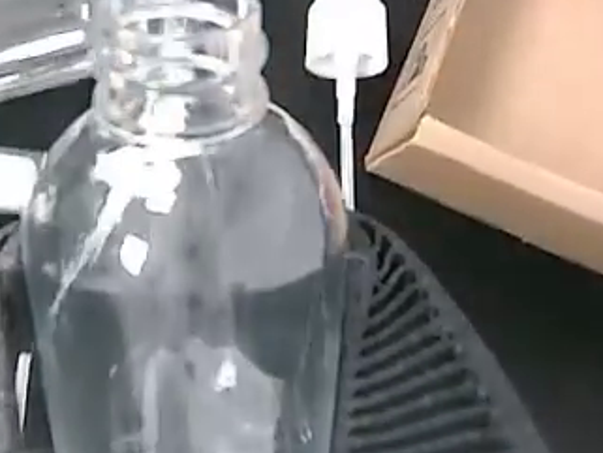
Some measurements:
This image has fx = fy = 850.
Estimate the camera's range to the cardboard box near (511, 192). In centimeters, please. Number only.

21.2

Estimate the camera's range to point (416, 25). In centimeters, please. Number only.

26.0

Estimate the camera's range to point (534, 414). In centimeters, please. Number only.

25.7

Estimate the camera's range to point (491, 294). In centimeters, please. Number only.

25.8

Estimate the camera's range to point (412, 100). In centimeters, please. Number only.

22.4

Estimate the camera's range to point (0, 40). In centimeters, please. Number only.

21.5

